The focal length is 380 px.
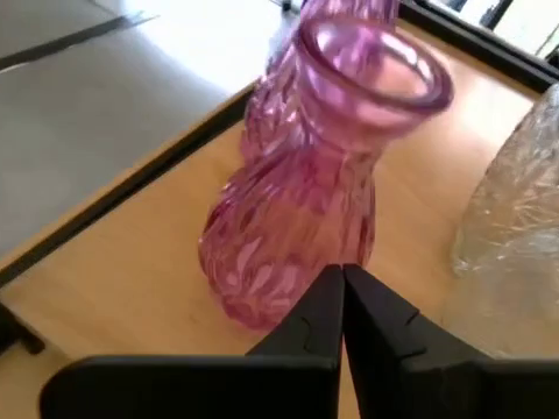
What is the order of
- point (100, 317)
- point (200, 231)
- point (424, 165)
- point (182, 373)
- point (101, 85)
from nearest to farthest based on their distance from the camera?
1. point (182, 373)
2. point (100, 317)
3. point (200, 231)
4. point (424, 165)
5. point (101, 85)

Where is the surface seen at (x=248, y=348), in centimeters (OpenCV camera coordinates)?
(-1.2, 5.4, 14.6)

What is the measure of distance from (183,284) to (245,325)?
30 mm

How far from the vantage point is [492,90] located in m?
0.484

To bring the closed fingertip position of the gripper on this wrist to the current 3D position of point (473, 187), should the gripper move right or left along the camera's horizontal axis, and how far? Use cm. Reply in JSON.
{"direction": "right", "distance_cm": 15.9}

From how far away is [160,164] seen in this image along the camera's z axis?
0.731 feet

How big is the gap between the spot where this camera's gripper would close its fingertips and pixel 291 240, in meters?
0.033

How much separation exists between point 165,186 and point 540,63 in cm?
63.7

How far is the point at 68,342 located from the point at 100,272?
1.09 inches

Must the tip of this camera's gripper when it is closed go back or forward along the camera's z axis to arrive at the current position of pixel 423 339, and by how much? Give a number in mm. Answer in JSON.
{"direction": "back", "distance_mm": 47}

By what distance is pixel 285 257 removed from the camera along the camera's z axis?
0.457 feet

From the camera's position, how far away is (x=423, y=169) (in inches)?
12.96

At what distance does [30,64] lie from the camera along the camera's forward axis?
58.82 inches

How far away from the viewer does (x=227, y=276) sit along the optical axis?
14.7 centimetres

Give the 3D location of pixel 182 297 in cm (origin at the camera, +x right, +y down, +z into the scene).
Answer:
(-3.8, 3.5, 15.2)

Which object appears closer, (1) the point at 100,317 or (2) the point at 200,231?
(1) the point at 100,317

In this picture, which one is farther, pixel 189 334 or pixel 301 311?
pixel 189 334

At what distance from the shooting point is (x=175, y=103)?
5.149 feet

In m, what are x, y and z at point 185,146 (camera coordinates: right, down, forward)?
(-0.057, -0.039, 0.238)

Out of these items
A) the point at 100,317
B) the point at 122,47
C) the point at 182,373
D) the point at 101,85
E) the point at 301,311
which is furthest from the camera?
the point at 122,47

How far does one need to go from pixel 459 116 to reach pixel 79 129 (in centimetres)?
131.9

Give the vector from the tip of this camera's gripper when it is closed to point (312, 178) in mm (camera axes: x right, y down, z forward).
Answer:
(-6, -31, 23)

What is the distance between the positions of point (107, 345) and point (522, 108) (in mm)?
542

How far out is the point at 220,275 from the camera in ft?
0.487

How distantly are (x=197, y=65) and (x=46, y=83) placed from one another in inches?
24.07

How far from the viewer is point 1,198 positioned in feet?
3.723
